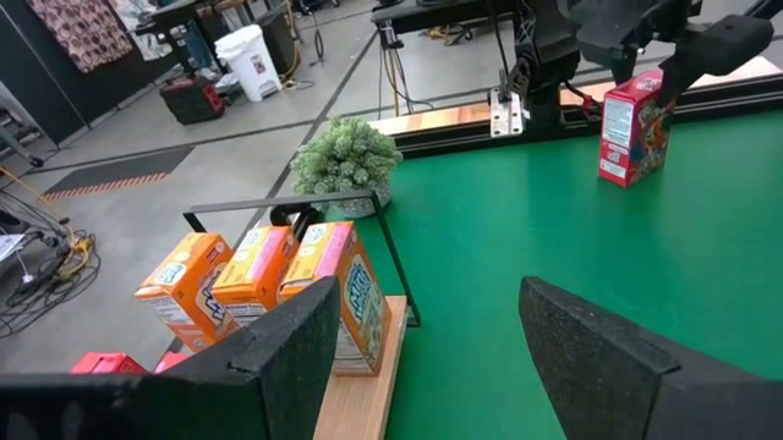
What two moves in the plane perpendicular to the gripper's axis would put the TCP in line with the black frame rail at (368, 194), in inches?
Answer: It's 1.3 in to the left and 1.3 in down in the gripper's frame.
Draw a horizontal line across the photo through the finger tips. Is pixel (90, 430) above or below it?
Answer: Pixel (90, 430) appears below the finger tips in the photo.
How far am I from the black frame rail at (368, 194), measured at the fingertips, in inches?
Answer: Distance is 8.6 in.
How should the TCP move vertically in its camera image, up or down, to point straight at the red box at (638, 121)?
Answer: Should be up.
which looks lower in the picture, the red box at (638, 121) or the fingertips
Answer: In the picture, the fingertips appear lower than the red box at (638, 121).
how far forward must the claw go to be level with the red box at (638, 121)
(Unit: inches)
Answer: About 14.2 in.
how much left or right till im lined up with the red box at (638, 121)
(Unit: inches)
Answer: That's 10.3 in to the right.
